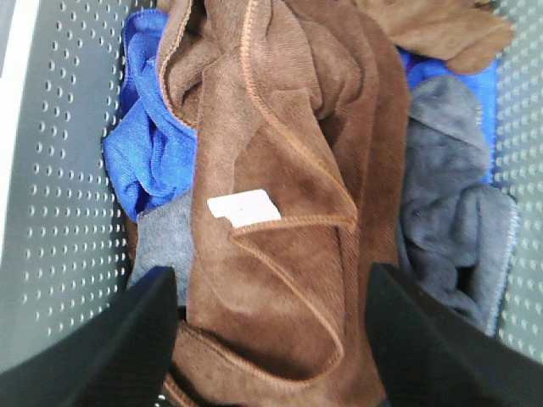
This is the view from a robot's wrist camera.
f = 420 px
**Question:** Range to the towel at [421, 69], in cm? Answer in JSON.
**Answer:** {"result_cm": 29.4}

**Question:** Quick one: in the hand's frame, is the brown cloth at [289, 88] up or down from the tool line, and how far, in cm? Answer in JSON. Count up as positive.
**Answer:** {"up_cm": 3.9}

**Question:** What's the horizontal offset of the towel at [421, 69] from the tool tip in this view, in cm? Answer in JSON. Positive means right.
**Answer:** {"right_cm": 10.8}

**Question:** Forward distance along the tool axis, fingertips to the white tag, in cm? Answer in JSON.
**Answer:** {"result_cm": 8.9}

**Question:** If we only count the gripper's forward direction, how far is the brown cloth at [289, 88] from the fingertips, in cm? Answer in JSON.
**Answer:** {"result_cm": 14.4}

